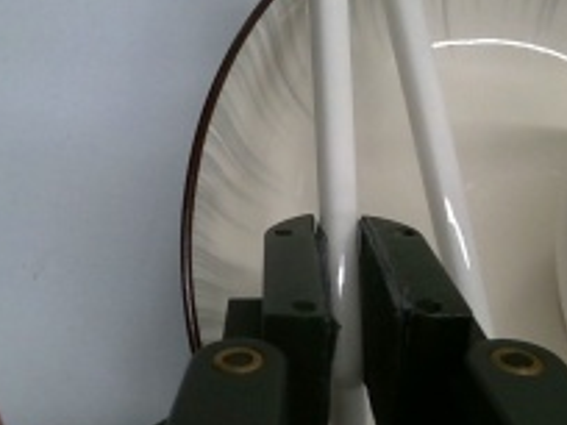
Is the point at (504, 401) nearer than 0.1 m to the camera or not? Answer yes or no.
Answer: yes
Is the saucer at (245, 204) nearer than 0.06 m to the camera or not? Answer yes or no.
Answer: no
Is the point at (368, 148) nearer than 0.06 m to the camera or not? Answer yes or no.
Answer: no
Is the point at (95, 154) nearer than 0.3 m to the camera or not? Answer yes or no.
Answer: yes
